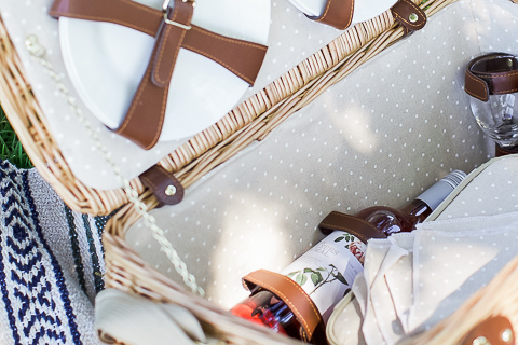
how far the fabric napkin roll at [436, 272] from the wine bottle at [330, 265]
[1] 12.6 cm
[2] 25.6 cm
[1]

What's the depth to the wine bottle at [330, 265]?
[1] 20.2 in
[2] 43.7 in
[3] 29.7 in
[2]

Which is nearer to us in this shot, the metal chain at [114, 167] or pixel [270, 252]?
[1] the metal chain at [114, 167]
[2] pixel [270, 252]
[1]

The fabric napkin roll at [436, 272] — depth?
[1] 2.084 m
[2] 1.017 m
[2]

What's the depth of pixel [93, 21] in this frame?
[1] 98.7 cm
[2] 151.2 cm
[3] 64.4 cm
[1]

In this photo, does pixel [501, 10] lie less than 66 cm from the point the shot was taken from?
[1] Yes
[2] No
[2]

